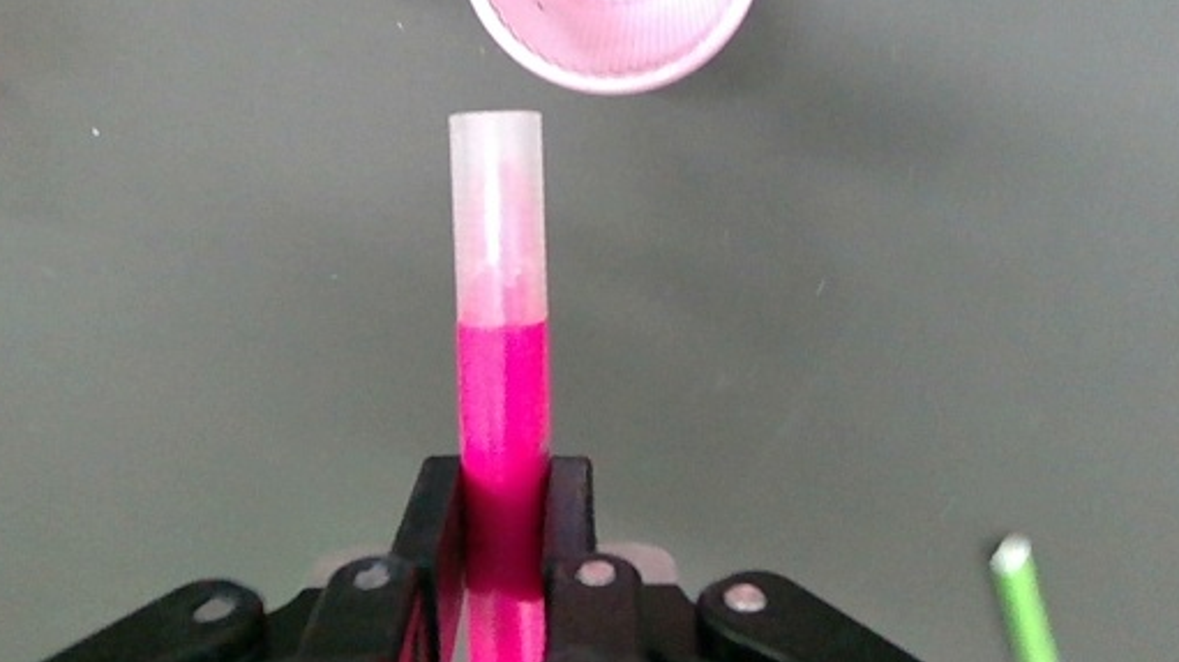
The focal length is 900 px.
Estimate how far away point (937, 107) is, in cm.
37.7
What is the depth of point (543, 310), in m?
0.147
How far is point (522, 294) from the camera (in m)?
0.144
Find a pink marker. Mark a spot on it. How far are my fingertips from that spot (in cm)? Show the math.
Where the fingertips would meet: pixel (509, 548), depth ≈ 16.4 cm
Pink marker: pixel (494, 144), depth ≈ 14.4 cm
Ahead = object depth - fingertip depth = 14.4 - 16.4 = -2.0 cm
Right of the fingertips ≈ -0.1 cm
Down from the fingertips ≈ -7.3 cm
Distance = sqrt(ahead^2 + right^2 + down^2) = sqrt((-2.0)^2 + (-0.1)^2 + (-7.3)^2) = 7.6 cm
